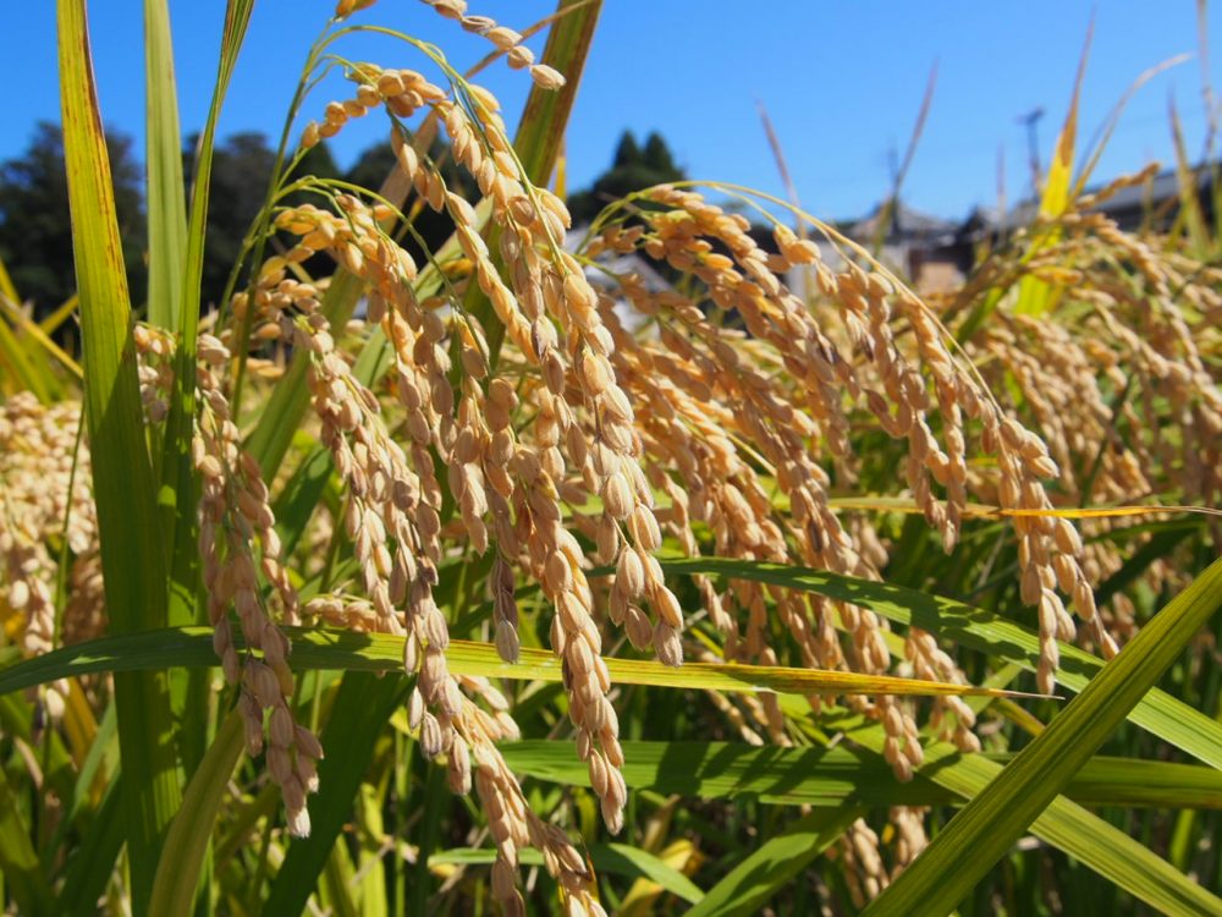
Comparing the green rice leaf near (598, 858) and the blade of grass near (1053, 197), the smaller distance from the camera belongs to the green rice leaf.
